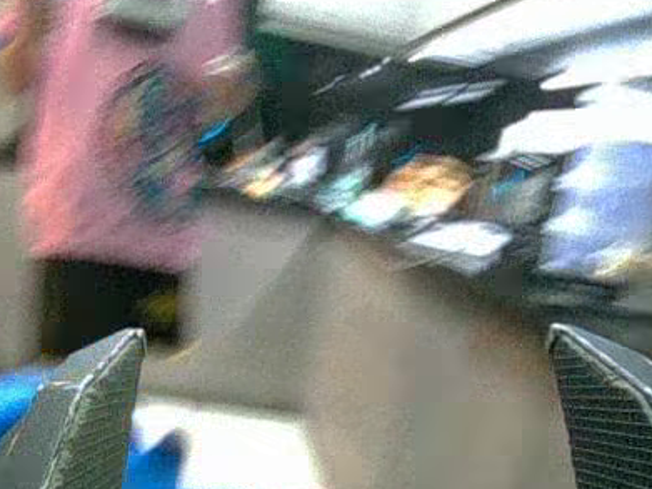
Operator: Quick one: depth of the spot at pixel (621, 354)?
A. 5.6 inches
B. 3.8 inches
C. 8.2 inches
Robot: B.
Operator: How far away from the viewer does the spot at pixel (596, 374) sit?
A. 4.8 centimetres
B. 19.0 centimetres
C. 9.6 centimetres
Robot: C.
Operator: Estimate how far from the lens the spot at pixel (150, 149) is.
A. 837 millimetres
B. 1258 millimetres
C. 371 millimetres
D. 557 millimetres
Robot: B.
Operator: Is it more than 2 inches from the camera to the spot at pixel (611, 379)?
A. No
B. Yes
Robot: B.
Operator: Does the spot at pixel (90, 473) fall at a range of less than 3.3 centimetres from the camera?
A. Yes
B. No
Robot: B.
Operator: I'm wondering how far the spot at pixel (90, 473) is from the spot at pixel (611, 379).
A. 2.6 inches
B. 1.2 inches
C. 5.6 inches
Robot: A.
